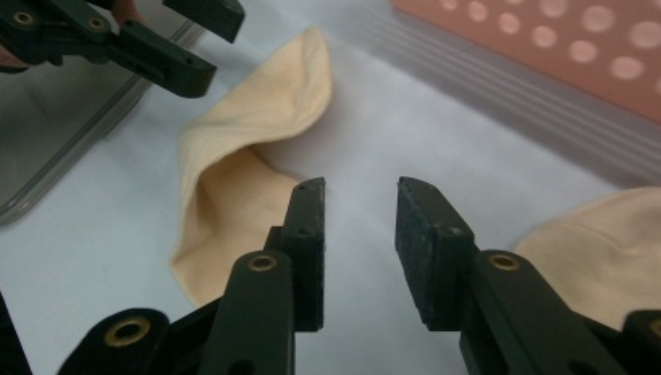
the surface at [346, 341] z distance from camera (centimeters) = 13.8
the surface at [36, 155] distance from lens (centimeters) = 23.9
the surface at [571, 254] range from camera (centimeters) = 12.5
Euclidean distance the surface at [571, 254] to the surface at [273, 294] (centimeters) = 11.7
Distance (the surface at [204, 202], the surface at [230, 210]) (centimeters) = 1.3
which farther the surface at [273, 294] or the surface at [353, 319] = surface at [353, 319]
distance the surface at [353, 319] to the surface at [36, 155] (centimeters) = 24.3
